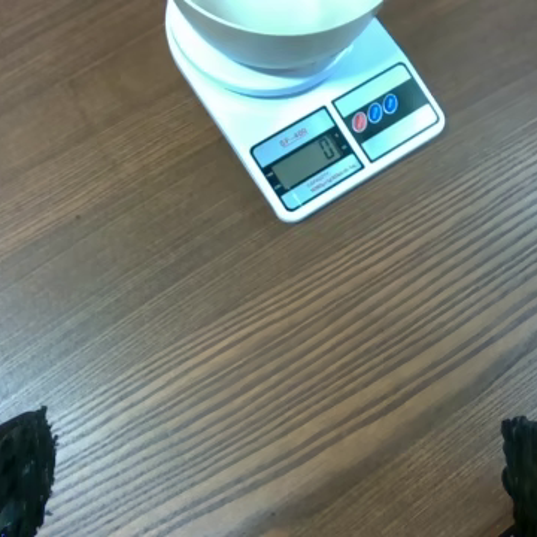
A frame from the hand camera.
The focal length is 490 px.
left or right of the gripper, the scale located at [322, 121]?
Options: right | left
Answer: right
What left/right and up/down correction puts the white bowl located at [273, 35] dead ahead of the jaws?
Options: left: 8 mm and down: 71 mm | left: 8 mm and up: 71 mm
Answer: left: 8 mm and up: 71 mm
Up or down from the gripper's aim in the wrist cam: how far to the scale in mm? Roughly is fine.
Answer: up: 13 mm
